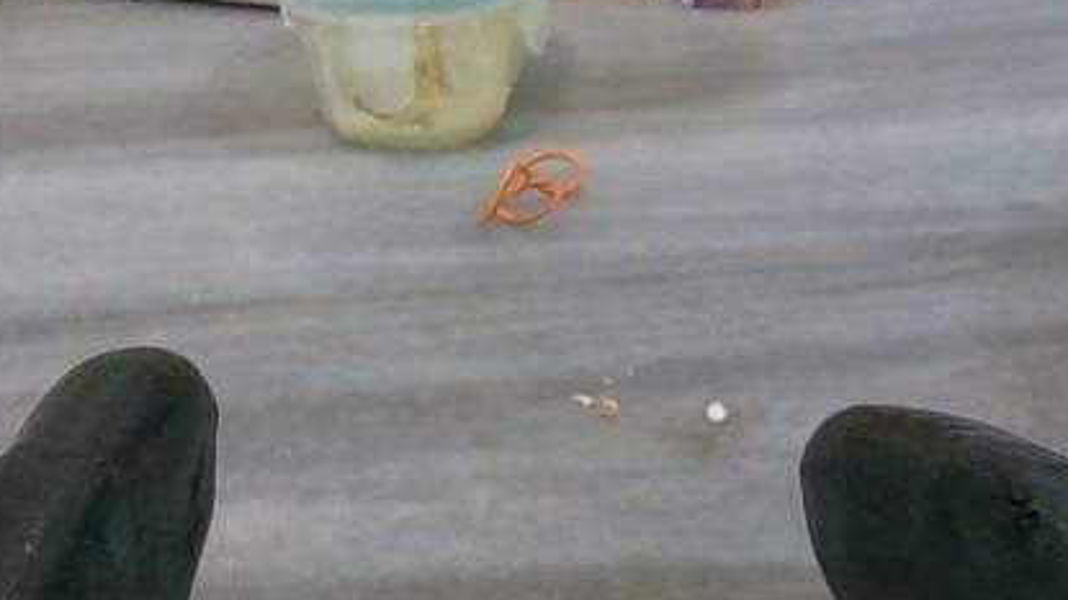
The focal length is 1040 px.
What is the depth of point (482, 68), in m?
0.262
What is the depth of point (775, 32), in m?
0.334
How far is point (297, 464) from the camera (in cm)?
17.6
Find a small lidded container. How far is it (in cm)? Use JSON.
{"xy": [418, 14], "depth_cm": 24.8}
